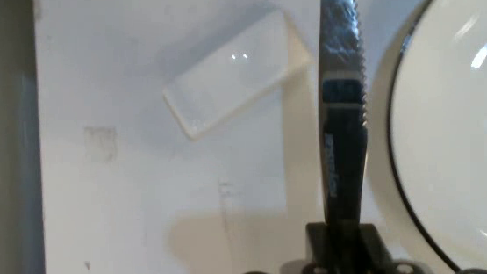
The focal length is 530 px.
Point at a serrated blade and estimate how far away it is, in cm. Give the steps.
Location: (342, 63)
Opposite edges: (318, 88), (363, 87)
Size in pixels = √((363 - 318)² + (88 - 87)²) = 45 px
True size ≈ 1.3 cm
Depth = focal length · true size / size in pixels = 530 · 1.3 / 45 = 15.3 cm
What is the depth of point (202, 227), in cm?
28.8
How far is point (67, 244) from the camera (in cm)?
30.5
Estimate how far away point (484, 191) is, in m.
0.25
